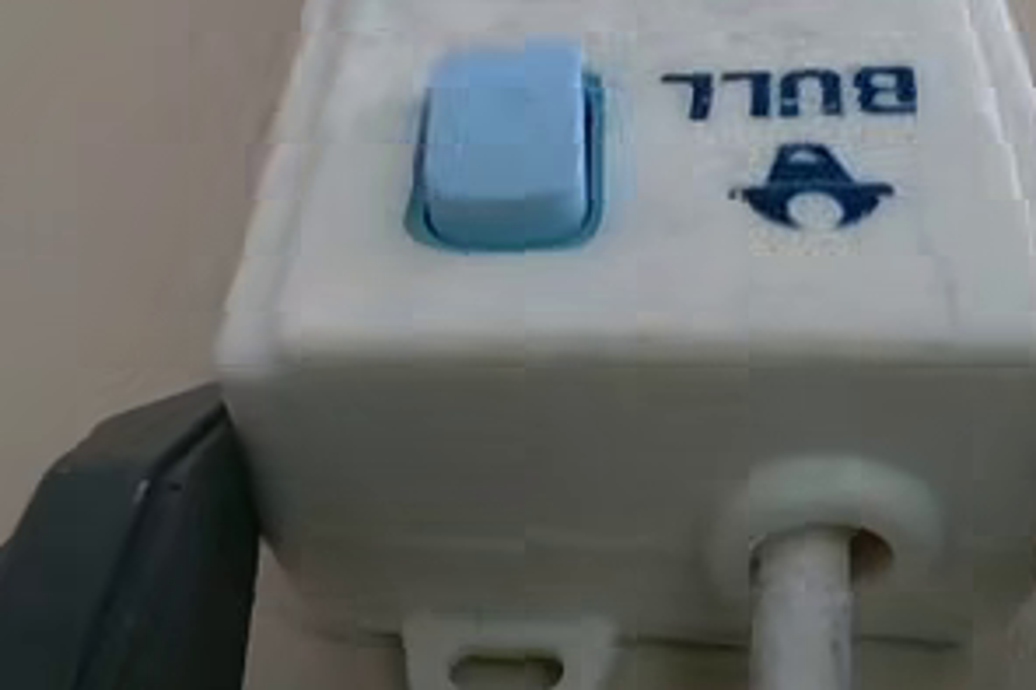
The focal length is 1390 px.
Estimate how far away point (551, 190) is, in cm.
8.6
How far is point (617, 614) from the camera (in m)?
0.099
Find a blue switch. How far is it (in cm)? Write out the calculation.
Pixel: (505, 152)
Endpoints: (421, 147), (596, 147)
Apparent size = 596 − 421 = 175 px
True size ≈ 1.1 cm
Depth = focal length × true size / apparent size = 1390 × 1.1 / 175 = 8.7 cm
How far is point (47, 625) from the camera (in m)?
0.067
